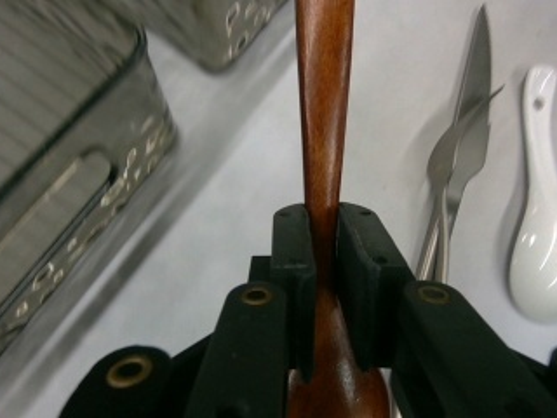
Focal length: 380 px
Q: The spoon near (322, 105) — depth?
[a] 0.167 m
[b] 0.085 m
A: b
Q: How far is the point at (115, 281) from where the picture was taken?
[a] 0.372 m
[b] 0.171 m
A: b
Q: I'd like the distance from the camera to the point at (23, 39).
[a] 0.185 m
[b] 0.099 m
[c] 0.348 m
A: a
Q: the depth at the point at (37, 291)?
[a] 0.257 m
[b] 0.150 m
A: b
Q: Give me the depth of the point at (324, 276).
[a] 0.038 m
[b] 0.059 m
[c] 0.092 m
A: c
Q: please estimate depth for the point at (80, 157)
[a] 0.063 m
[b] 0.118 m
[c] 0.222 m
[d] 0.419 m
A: b
